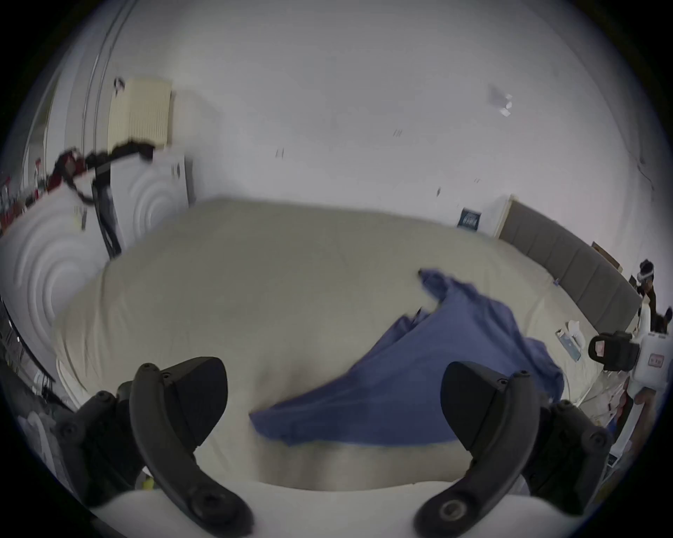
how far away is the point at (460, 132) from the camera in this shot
about 85.5 centimetres

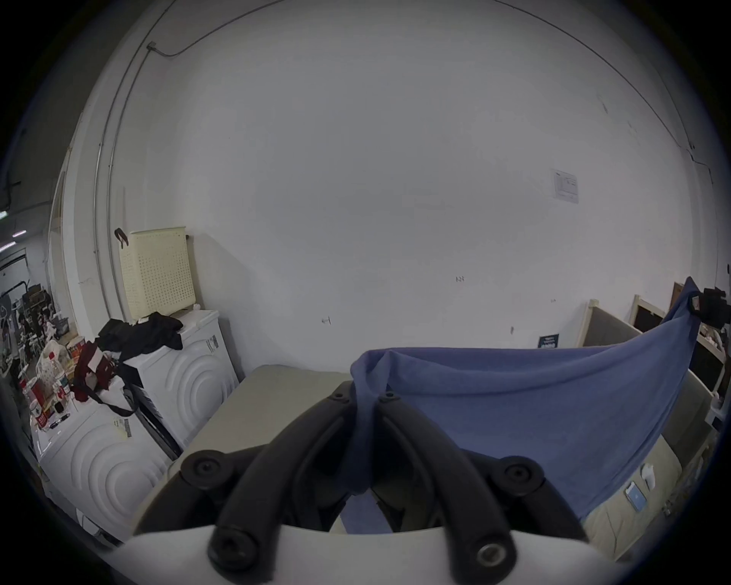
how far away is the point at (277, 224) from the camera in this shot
about 93.0 centimetres

